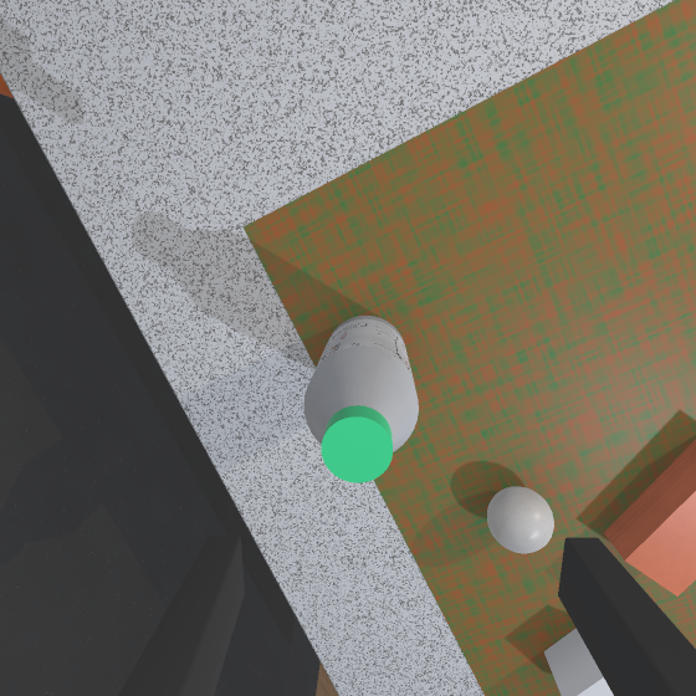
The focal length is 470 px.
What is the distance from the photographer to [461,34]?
0.980 feet

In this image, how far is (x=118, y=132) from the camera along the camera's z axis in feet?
1.067

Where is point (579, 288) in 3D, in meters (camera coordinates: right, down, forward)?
(0.163, -0.042, 0.331)

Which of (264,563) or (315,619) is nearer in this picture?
(315,619)

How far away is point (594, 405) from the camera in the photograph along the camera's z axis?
35.0cm

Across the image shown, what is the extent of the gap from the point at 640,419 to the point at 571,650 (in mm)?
201

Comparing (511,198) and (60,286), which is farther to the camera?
(60,286)

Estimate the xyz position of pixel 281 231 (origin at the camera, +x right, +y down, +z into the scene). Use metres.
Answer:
(-0.047, -0.083, 0.334)

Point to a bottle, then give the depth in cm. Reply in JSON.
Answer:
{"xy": [361, 399], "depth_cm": 21.2}

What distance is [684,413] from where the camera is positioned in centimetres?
34.7

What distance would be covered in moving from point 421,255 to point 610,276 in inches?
5.19

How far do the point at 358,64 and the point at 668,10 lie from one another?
0.192 meters

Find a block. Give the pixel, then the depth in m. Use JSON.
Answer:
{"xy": [663, 527], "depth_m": 0.334}

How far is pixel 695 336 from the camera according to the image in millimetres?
333

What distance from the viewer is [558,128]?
1.009ft

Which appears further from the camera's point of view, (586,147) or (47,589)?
(47,589)

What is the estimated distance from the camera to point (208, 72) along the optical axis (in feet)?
1.027

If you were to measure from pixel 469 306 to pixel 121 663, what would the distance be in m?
0.459

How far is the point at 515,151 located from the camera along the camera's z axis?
312 mm

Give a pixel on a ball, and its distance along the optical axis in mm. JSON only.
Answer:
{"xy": [520, 520], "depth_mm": 328}
